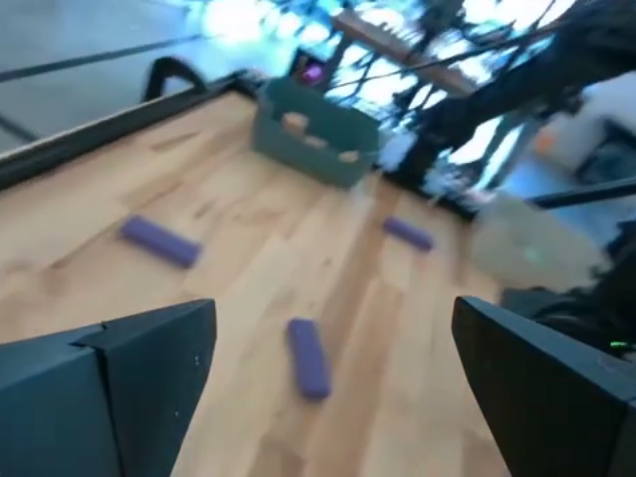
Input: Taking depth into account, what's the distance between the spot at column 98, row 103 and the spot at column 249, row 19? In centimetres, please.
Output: ~263.6 cm
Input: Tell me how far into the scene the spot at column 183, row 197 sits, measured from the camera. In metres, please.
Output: ~0.499 m
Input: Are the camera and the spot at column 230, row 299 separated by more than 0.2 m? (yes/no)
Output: yes
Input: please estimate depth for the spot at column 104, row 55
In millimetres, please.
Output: ~2545 mm
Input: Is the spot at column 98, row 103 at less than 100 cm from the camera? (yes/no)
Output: no
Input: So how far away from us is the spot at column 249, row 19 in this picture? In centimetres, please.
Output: ~425.8 cm
